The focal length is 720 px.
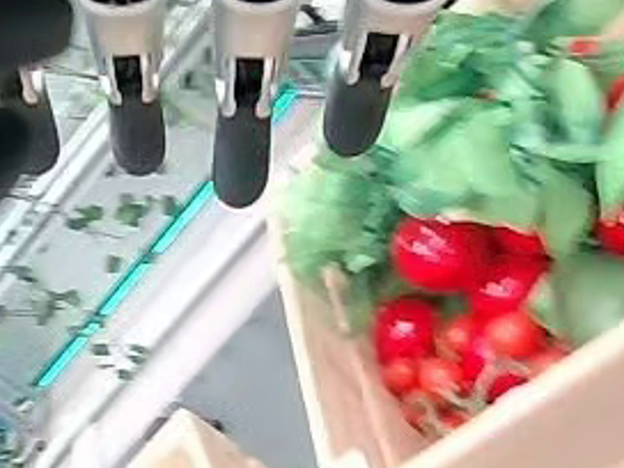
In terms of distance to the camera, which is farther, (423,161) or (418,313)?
(418,313)

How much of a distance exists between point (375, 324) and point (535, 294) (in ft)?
0.351

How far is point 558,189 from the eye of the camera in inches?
12.83

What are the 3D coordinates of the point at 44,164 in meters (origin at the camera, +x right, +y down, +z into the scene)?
(-0.069, -0.019, 0.183)

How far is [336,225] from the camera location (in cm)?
39.0

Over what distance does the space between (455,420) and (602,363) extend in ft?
0.505

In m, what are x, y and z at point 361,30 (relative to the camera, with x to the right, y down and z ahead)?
(0.008, -0.035, 0.139)

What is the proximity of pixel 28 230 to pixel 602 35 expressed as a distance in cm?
66.8

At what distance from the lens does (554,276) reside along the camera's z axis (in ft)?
1.248

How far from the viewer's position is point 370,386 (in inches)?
17.23

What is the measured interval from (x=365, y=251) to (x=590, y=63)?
0.456 ft

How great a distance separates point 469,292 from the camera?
435mm

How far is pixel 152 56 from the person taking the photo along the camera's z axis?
147 millimetres

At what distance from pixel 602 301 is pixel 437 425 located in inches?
4.36

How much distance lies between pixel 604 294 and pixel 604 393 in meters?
0.085

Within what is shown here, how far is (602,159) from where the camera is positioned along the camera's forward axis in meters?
0.293

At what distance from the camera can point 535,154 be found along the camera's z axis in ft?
1.090

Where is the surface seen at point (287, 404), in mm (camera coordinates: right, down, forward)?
(-18, 142, 600)

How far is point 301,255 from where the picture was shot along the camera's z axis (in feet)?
1.562

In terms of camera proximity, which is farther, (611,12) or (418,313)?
(418,313)
